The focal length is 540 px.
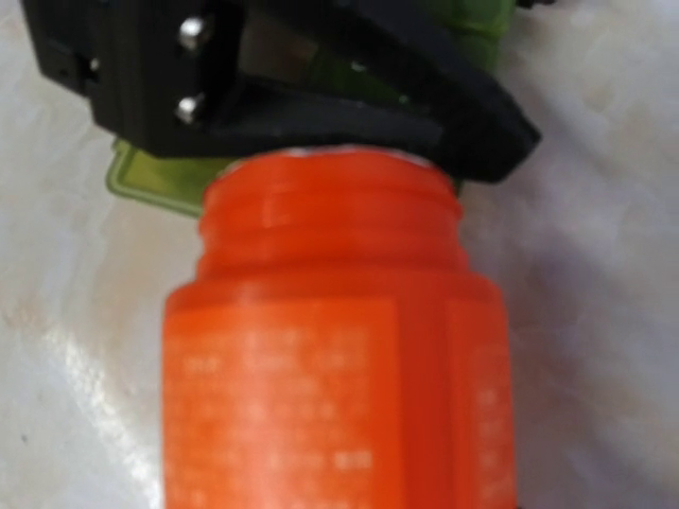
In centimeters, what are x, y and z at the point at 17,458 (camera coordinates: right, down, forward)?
(-8.8, 5.7, 13.3)

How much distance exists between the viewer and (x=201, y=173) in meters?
0.127

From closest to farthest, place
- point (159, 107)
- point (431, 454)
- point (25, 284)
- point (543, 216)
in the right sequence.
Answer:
point (431, 454)
point (159, 107)
point (543, 216)
point (25, 284)

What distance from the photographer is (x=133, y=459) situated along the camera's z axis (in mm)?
127

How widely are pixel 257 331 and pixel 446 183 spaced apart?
0.036 metres

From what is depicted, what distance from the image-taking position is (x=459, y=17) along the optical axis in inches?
4.57

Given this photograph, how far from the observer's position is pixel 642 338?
115 millimetres

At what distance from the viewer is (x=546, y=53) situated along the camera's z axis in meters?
0.139

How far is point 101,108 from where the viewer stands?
0.107 m

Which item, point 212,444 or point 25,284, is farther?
point 25,284

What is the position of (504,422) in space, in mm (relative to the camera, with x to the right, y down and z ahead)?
(22, 22, 67)

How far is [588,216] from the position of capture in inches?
4.91

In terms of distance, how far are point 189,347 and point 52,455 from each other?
0.097m

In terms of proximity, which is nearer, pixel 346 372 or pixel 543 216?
pixel 346 372

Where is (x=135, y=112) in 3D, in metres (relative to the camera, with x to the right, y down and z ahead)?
(-0.040, -0.028, 0.102)

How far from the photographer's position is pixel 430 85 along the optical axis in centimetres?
8.7

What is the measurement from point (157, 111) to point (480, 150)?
6.2cm

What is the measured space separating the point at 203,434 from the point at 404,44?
0.207 ft

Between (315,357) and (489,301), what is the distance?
0.99 inches

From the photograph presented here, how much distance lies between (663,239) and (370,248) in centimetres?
9.4

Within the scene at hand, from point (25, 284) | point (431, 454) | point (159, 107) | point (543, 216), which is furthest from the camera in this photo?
point (25, 284)

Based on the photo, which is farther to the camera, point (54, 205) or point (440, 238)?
point (54, 205)

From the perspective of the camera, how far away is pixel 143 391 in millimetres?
132
